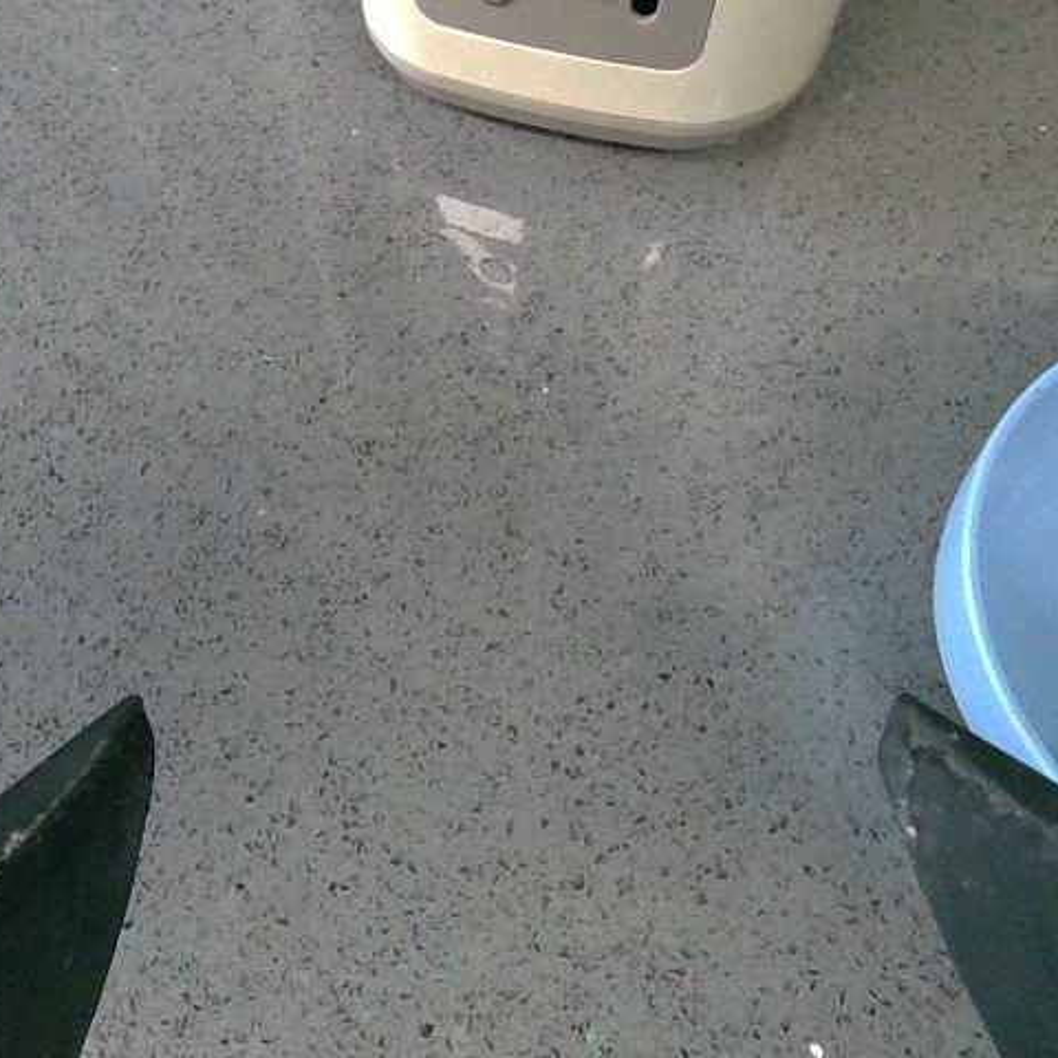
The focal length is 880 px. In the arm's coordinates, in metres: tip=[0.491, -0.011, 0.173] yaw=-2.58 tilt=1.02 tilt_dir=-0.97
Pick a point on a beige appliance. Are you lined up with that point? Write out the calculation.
Beige appliance: pixel (629, 71)
Where the gripper would land if lowered vertically: (476, 882)
Error right in the picture ≈ 0.044 m
Error up in the picture ≈ 0.209 m
Picture right, in the arm's axes = (cos(yaw), sin(yaw)) = (cos(-2.58), sin(-2.58)) = (-0.846, -0.533)
Picture up, in the arm's axes = (-sin(yaw), cos(yaw)) = (0.533, -0.846)
Move = error right × picture right + error up × picture up = 0.044 × (-0.846, -0.533) + 0.209 × (0.533, -0.846) = (0.074, -0.200) m
New position = tip + move = (0.491, -0.011) + (0.074, -0.200) = (0.565, -0.211) m
Distance to move = √(0.074² + (-0.200)²) = 0.213 m
Lined up (within 0.02 m)? 0.213 ≥ 0.02, so no
